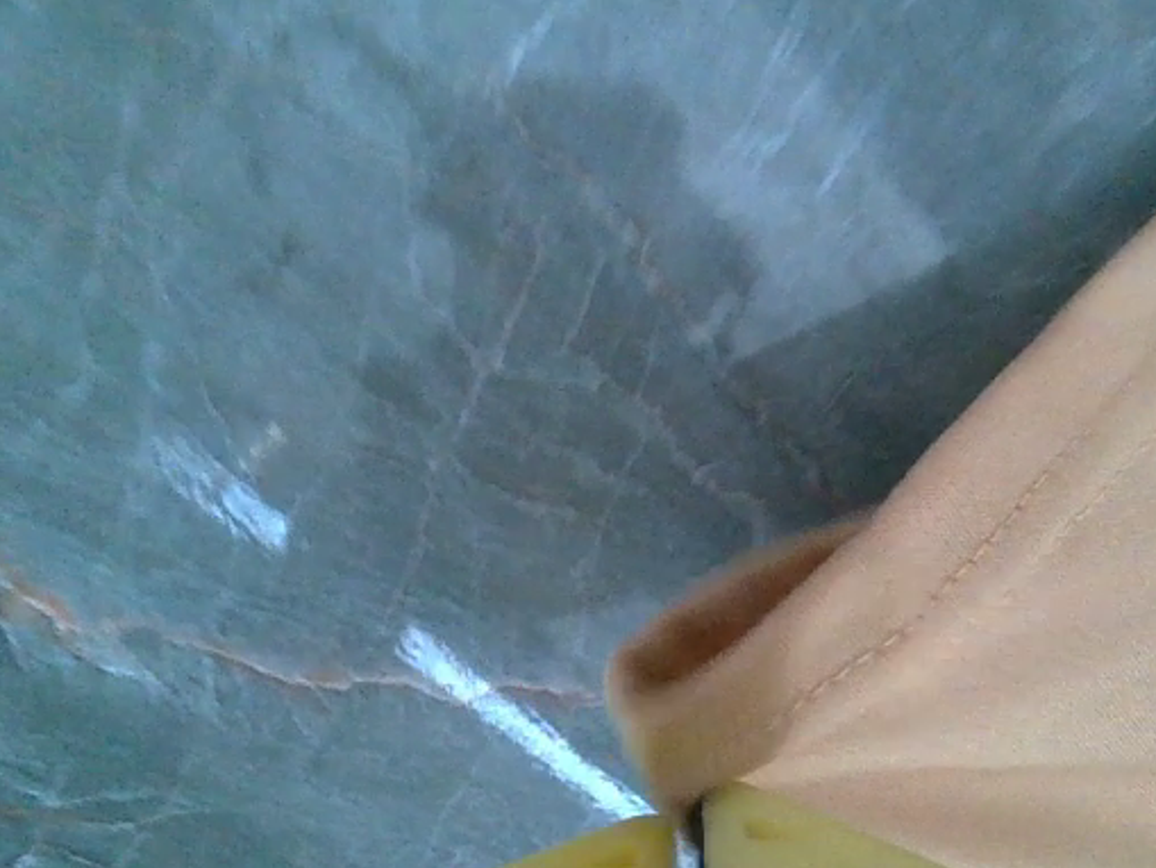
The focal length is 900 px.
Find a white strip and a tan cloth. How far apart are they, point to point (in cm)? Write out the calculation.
White strip: at (198, 478), depth ≈ 11.2 cm
Tan cloth: at (1098, 671), depth ≈ 13.2 cm
Difference across the image ≈ 12.6 cm
Depth difference = 13.2 - 11.2 = 2.0 cm
Total distance = sqrt(difference across the image^2 + depth difference^2) = sqrt(12.6^2 + 2.0^2) = 12.8 cm
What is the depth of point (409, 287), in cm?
10.8
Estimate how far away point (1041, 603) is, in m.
0.128
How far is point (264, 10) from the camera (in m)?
0.097
